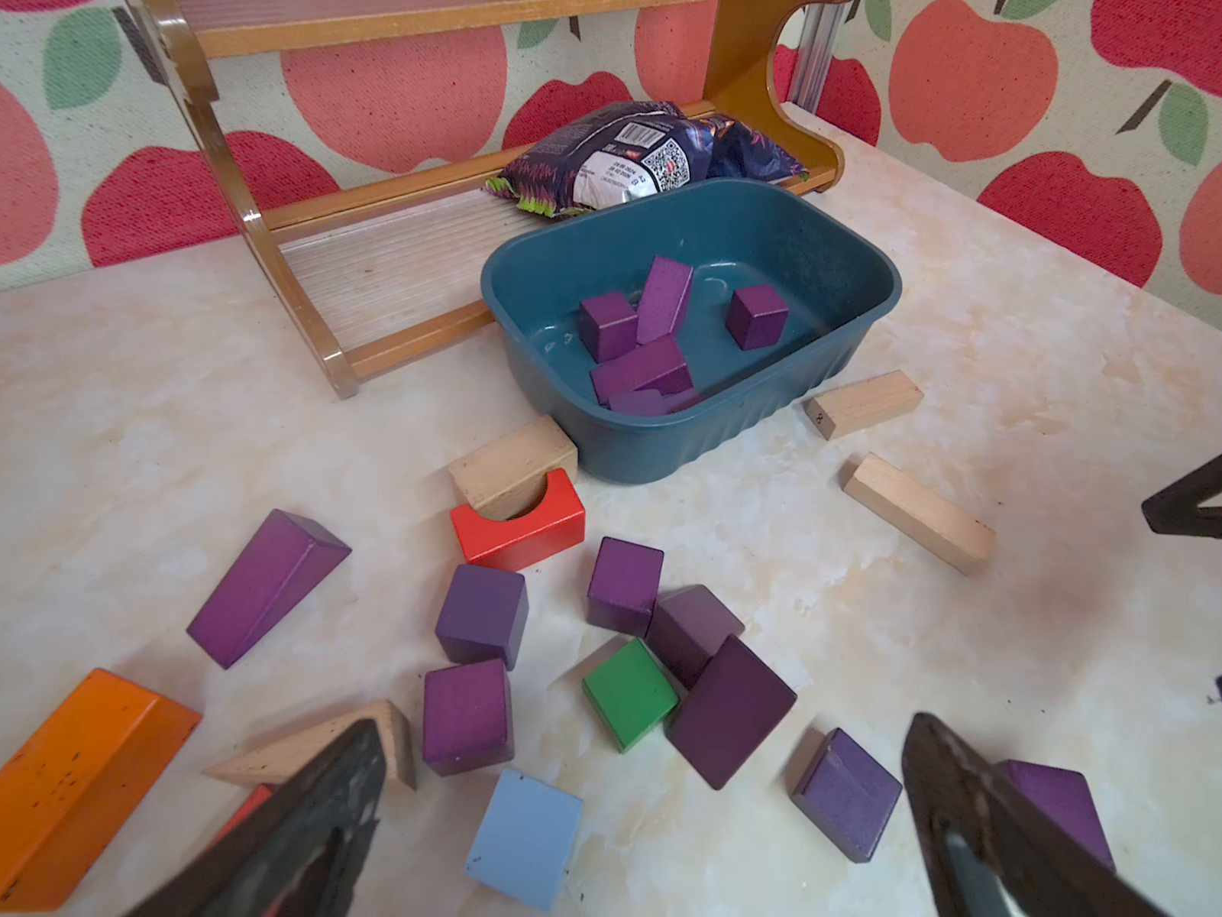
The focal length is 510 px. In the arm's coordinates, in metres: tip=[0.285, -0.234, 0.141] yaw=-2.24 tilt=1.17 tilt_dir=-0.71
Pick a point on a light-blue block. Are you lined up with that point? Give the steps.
Light-blue block: at (522, 835)
Where the gripper would land if lowered vertically: (606, 827)
Offset right in the image ≈ -0.028 m
Offset up in the image ≈ -0.005 m
Image right, in the arm's axes = (cos(yaw), sin(yaw)) = (cos(-2.24), sin(-2.24)) = (-0.620, -0.784)
Image up, in the arm's axes = (-sin(yaw), cos(yaw)) = (0.784, -0.620)
Move = offset right × image right + offset up × image up = -0.028 × (-0.620, -0.784) + (-0.005) × (0.784, -0.620) = (0.013, 0.025) m
Target = tip + move = (0.285, -0.234) + (0.013, 0.025) = (0.298, -0.209) m
Distance to move = √(0.013² + 0.025²) = 0.028 m
Lined up (within 0.02 m)? 0.028 ≥ 0.02, so no
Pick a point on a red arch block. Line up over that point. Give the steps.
Red arch block: at (519, 527)
Where the gripper would land if lowered vertically: (606, 827)
Offset right in the image ≈ -0.044 m
Offset up in the image ≈ 0.104 m
Image right, in the arm's axes = (cos(yaw), sin(yaw)) = (cos(-2.24), sin(-2.24)) = (-0.620, -0.784)
Image up, in the arm's axes = (-sin(yaw), cos(yaw)) = (0.784, -0.620)
Move = offset right × image right + offset up × image up = -0.044 × (-0.620, -0.784) + 0.104 × (0.784, -0.620) = (0.109, -0.030) m
Target = tip + move = (0.285, -0.234) + (0.109, -0.030) = (0.394, -0.264) m
Distance to move = √(0.109² + (-0.030)²) = 0.113 m
Lined up before moving (within 0.02 m)? 0.113 ≥ 0.02, so no
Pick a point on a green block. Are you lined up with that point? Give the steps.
Green block: at (632, 701)
Where the gripper would land if lowered vertically: (606, 827)
Offset right in the image ≈ 0.009 m
Offset up in the image ≈ 0.038 m
Image right, in the arm's axes = (cos(yaw), sin(yaw)) = (cos(-2.24), sin(-2.24)) = (-0.620, -0.784)
Image up, in the arm's axes = (-sin(yaw), cos(yaw)) = (0.784, -0.620)
Move = offset right × image right + offset up × image up = 0.009 × (-0.620, -0.784) + 0.038 × (0.784, -0.620) = (0.024, -0.031) m
Target = tip + move = (0.285, -0.234) + (0.024, -0.031) = (0.309, -0.265) m
Distance to move = √(0.024² + (-0.031)²) = 0.039 m
Lined up (within 0.02 m)? 0.039 ≥ 0.02, so no
